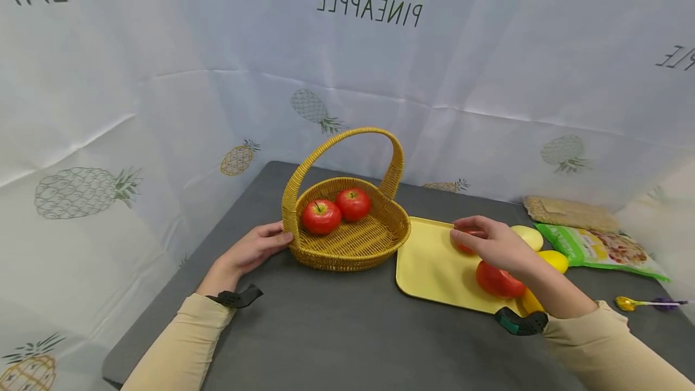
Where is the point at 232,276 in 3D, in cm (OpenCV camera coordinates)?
(-19.6, 15.2, 42.4)

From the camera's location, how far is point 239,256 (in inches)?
16.50

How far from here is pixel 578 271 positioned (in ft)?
1.830

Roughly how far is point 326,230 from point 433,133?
0.364 metres

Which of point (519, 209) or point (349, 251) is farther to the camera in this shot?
point (519, 209)

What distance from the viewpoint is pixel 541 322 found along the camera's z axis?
1.042 feet

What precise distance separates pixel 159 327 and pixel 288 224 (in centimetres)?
26.5

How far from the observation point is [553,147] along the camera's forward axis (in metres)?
0.600

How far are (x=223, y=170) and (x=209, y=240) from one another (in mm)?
279

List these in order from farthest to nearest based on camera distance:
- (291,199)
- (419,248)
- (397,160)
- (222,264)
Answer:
1. (419,248)
2. (397,160)
3. (222,264)
4. (291,199)

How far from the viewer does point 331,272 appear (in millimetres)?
510

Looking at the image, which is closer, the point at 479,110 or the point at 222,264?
the point at 222,264

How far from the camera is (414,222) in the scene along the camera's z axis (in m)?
0.627

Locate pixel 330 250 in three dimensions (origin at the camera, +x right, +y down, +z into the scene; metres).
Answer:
(-0.038, 0.133, 0.540)

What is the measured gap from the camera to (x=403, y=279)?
0.496 m

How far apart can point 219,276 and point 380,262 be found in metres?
0.296

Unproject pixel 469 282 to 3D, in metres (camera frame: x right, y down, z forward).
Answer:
(0.247, 0.198, 0.507)

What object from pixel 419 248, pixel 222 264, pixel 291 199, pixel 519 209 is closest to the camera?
pixel 291 199

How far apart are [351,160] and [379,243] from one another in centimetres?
28.7

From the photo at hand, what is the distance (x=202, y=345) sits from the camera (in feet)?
1.120

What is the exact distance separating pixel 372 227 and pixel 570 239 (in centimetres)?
46.7

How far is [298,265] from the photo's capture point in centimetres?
51.7

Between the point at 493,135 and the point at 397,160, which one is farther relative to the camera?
the point at 493,135
